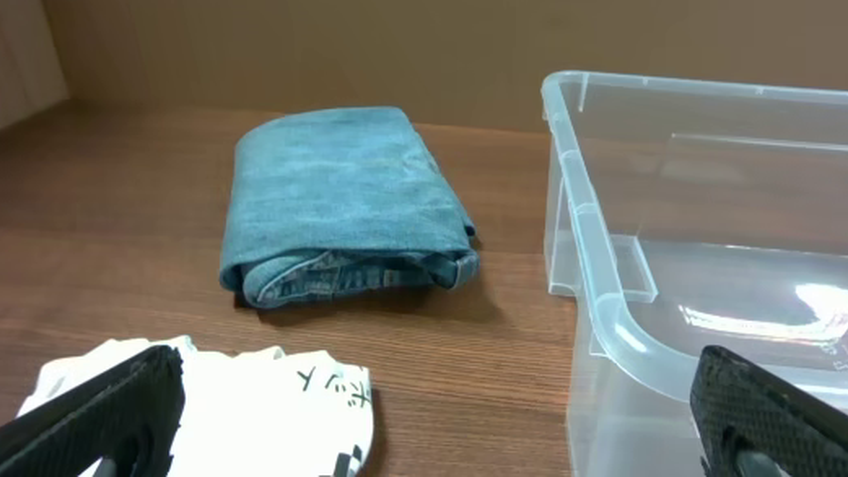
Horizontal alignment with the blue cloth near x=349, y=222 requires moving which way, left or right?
left
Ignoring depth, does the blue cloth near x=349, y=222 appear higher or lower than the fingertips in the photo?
higher
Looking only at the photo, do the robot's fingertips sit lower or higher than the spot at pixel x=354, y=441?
higher
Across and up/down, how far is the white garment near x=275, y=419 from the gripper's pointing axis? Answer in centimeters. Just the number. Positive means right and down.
[-7.7, 13.1]
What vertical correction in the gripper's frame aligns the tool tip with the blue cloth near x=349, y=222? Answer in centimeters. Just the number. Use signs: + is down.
10.5
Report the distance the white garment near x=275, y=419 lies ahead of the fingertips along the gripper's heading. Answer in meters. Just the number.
0.100
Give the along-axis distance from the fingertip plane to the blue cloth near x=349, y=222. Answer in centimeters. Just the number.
23.6
